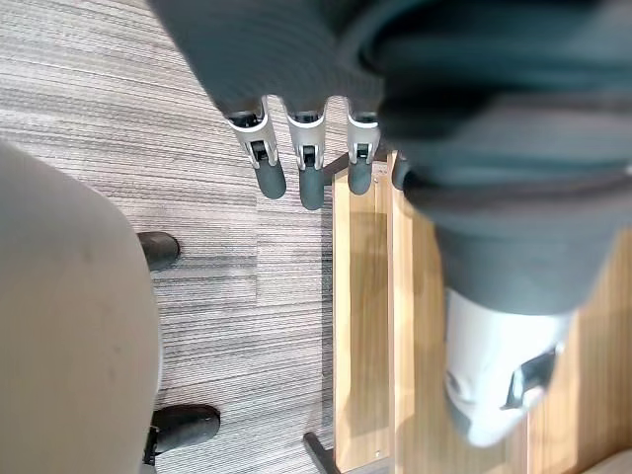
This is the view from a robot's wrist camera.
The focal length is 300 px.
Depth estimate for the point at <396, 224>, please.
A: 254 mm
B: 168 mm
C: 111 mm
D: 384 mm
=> D
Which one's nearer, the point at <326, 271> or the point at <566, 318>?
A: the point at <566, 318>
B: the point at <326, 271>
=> A
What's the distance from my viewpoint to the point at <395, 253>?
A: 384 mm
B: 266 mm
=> A
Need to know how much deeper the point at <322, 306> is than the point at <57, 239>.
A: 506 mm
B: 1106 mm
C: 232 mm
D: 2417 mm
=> A
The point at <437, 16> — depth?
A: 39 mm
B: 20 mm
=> A
